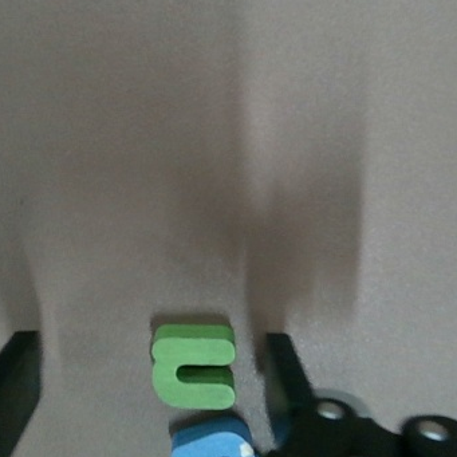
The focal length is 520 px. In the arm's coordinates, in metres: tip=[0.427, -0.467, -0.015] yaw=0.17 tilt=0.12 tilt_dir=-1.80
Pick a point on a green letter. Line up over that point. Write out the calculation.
Green letter: at (193, 363)
Where the gripper would land: (151, 373)
Error right in the picture ≈ 0.013 m
Error up in the picture ≈ 0.010 m
Picture right, in the arm's axes = (cos(yaw), sin(yaw)) = (cos(0.17), sin(0.17)) = (0.986, 0.169)
Picture up, in the arm's axes = (-sin(yaw), cos(yaw)) = (-0.169, 0.986)
Move = error right * picture right + error up * picture up = 0.013 * (0.986, 0.169) + 0.010 * (-0.169, 0.986) = (0.011, 0.012) m
New position = tip + move = (0.427, -0.467) + (0.011, 0.012) = (0.438, -0.455) m
Distance to move = sqrt(0.011^2 + 0.012^2) = 0.016 m
Already lined up (within 0.02 m)? 0.016 < 0.02, so yes
